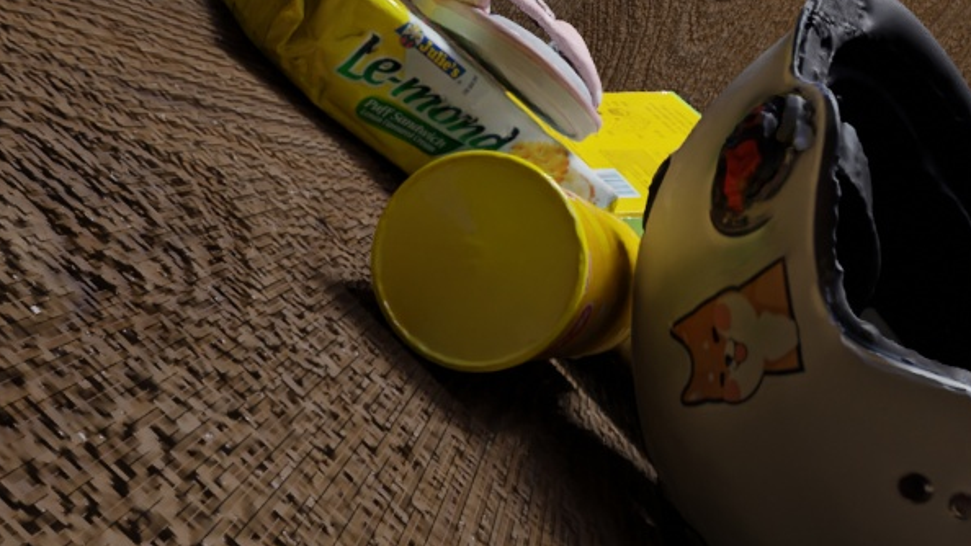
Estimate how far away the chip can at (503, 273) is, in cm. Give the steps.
Opposite edges: (369, 260), (635, 260)
Physical size parallel to the image plane ≈ 10.3 cm
Apparent size = 635 − 369 = 266 px
Focal length ≈ 1500 px
Depth = focal length × physical size ÷ apparent size = 1500 × 10.3 ÷ 266 = 58.1 cm
